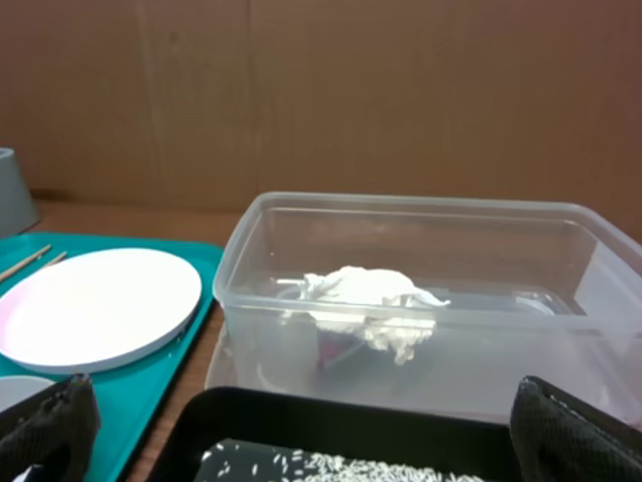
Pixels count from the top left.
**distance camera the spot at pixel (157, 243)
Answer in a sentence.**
Along the camera's viewing axis, the spot at pixel (157, 243) is 515 millimeters out.

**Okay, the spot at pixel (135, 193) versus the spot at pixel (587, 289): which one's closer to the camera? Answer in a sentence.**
When the spot at pixel (135, 193) and the spot at pixel (587, 289) are compared by distance to the camera, the closer is the spot at pixel (587, 289).

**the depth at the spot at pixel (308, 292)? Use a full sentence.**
The distance from the camera to the spot at pixel (308, 292) comes out to 376 millimeters.

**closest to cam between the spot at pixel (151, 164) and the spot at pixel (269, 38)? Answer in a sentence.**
In the comparison between the spot at pixel (151, 164) and the spot at pixel (269, 38), the closer to the camera is the spot at pixel (269, 38).

